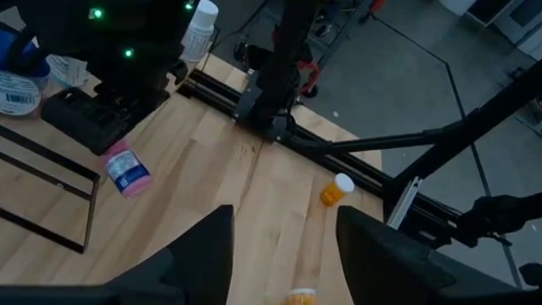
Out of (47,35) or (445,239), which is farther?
(445,239)

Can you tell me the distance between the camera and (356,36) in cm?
413.3

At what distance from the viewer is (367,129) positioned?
9.463ft

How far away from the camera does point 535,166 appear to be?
4158 mm

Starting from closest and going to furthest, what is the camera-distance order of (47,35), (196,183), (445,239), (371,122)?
(47,35) < (196,183) < (445,239) < (371,122)

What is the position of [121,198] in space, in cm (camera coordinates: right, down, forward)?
(-24.0, 7.4, 53.2)

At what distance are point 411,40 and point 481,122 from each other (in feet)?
15.650

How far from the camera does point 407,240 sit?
7.9 centimetres

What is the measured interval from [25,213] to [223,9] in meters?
2.862

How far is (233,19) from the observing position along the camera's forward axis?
2952 millimetres

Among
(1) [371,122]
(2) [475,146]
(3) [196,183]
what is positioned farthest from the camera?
(2) [475,146]

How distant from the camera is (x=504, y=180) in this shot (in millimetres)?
3492

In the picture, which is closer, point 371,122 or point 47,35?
point 47,35

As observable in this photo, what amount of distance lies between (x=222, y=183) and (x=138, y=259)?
21.5 cm

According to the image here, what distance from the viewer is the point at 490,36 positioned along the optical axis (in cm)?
627.8

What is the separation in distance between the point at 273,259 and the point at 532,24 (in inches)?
277.71

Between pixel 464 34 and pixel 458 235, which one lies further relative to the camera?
pixel 464 34

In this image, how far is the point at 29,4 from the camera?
0.728ft

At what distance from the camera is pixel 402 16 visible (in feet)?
17.691

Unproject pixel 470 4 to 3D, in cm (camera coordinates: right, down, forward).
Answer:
(332.6, -246.9, 583.5)

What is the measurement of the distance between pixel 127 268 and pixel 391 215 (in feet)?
1.932

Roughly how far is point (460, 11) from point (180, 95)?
259.32 inches

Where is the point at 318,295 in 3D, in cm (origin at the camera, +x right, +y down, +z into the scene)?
(8.3, 25.2, 59.2)
